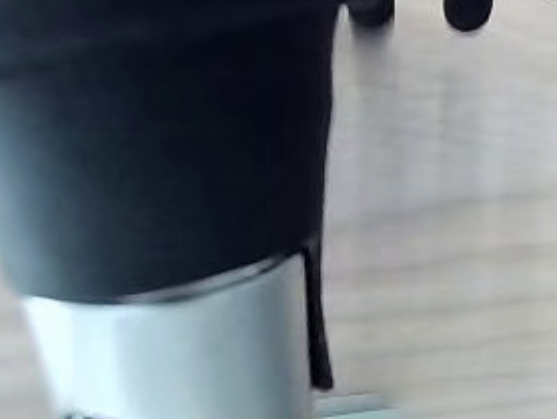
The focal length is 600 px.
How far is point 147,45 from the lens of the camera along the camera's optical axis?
45 millimetres

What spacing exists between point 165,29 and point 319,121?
0.019 meters

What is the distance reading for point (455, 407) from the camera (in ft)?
0.629

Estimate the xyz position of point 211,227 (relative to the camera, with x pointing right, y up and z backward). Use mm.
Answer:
(-6, -1, -53)

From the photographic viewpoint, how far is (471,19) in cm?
16.3

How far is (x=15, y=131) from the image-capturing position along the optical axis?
0.051 meters

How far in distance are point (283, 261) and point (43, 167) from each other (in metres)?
0.022

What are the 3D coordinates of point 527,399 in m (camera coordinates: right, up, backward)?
(0.085, -0.065, -0.202)

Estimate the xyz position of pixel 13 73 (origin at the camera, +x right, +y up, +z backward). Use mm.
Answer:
(-20, 10, -48)

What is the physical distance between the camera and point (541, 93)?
0.192 m

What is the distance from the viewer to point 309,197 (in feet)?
0.195

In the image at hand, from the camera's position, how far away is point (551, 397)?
20.6cm

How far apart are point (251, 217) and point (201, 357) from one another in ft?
0.042

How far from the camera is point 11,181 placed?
53 mm

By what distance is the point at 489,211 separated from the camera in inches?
7.51

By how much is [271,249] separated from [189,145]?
1.3 cm
